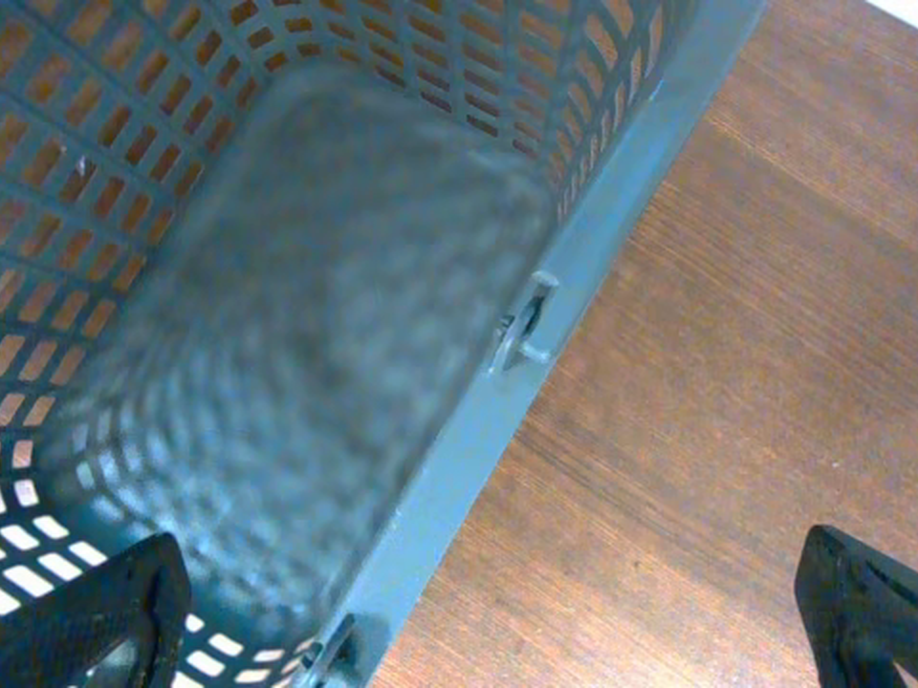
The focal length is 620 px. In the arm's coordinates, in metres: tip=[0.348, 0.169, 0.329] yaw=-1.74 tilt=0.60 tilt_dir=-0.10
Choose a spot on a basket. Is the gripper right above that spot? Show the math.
Basket: pixel (127, 400)
Spot straight below the gripper: (518, 465)
Offset right in the picture ≈ -0.264 m
Offset up in the picture ≈ 0.040 m
Picture right, in the arm's axes = (cos(yaw), sin(yaw)) = (cos(-1.74), sin(-1.74)) = (-0.168, -0.986)
Picture up, in the arm's axes = (-sin(yaw), cos(yaw)) = (0.986, -0.168)
Move = offset right × picture right + offset up × picture up = -0.264 × (-0.168, -0.986) + 0.040 × (0.986, -0.168) = (0.084, 0.254) m
Target = tip + move = (0.348, 0.169) + (0.084, 0.254) = (0.432, 0.423) m
Distance to move = √(0.084² + 0.254²) = 0.268 m
Lined up (within 0.02 m)? 0.268 ≥ 0.02, so no
